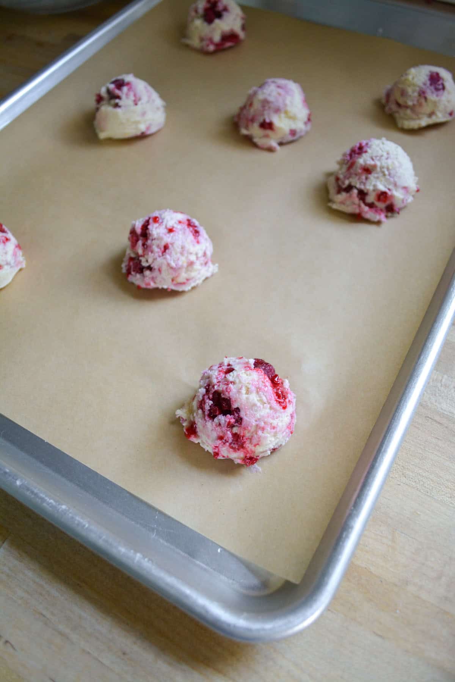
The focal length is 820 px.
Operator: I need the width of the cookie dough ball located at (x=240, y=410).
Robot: 0.049 m.
